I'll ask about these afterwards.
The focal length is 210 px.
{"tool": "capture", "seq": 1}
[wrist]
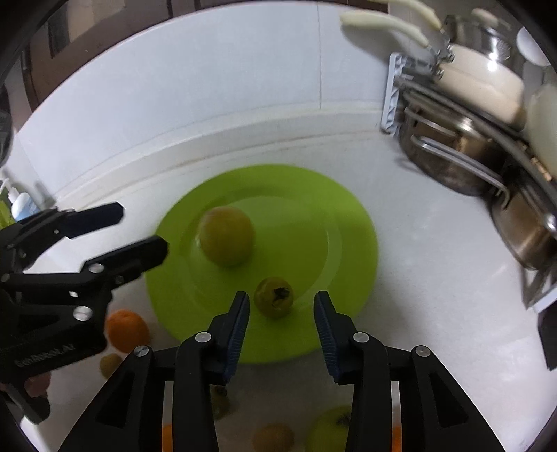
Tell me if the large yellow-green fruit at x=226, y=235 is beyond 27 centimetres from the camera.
no
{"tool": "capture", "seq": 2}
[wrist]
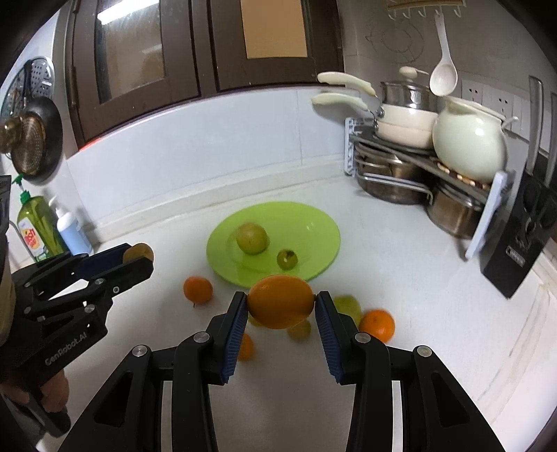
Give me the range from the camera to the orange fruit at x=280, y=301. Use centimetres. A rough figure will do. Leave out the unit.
11
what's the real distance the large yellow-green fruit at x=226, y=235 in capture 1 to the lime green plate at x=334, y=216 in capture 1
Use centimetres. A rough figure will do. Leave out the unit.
11
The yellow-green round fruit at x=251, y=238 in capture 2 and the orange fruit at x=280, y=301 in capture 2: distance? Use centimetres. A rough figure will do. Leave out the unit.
21
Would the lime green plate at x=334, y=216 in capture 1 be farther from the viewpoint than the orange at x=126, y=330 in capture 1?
yes
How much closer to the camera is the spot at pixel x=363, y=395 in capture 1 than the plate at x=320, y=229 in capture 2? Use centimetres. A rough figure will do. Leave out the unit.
32
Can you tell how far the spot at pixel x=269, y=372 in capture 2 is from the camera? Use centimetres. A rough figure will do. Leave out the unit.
20
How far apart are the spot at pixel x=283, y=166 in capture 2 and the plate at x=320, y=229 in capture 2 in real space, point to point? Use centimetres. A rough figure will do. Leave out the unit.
24
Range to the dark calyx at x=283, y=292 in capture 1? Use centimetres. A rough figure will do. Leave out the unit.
15
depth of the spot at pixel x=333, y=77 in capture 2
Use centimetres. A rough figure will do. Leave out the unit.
35
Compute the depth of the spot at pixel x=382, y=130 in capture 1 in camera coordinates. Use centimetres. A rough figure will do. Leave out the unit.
35
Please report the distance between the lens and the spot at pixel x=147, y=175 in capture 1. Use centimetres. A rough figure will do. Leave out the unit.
31
